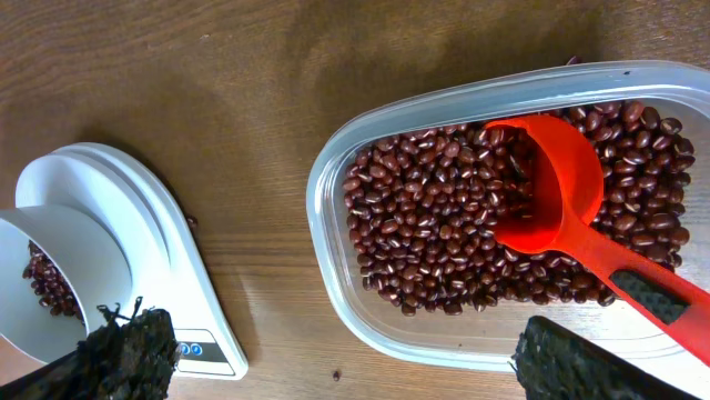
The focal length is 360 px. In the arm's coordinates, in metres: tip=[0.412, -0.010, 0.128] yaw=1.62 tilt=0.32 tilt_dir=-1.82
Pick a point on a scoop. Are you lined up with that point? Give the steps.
Scoop: pixel (671, 301)
Where the gripper would land: (405, 218)
Offset right in the image ~ 0.080 m
Offset up in the image ~ 0.007 m, ignoring height (the point only appears below the landing spot because of the viewpoint)
Image right, in the arm's axes = (cos(yaw), sin(yaw)) = (cos(1.62), sin(1.62)) = (-0.049, 0.999)
Image up, in the arm's axes = (-sin(yaw), cos(yaw)) = (-0.999, -0.049)
Move = offset right * image right + offset up * image up = 0.080 * (-0.049, 0.999) + 0.007 * (-0.999, -0.049) = (-0.011, 0.080) m
New position = tip + move = (0.412, -0.010) + (-0.011, 0.080) = (0.401, 0.070) m
Length of the move = sqrt((-0.011)**2 + 0.080**2) = 0.081 m
Lined up (within 0.02 m)? 0.081 >= 0.02, so no
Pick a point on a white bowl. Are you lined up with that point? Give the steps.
White bowl: pixel (72, 239)
Where the gripper would land: (405, 218)
Offset right in the image ~ -0.207 m
Offset up in the image ~ -0.036 m
Image right, in the arm's axes = (cos(yaw), sin(yaw)) = (cos(1.62), sin(1.62)) = (-0.049, 0.999)
Image up, in the arm's axes = (-sin(yaw), cos(yaw)) = (-0.999, -0.049)
Move = offset right * image right + offset up * image up = -0.207 * (-0.049, 0.999) + (-0.036) * (-0.999, -0.049) = (0.046, -0.205) m
New position = tip + move = (0.412, -0.010) + (0.046, -0.205) = (0.458, -0.215) m
Length of the move = sqrt(0.046**2 + (-0.205)**2) = 0.210 m
Lined up (within 0.02 m)? 0.210 >= 0.02, so no
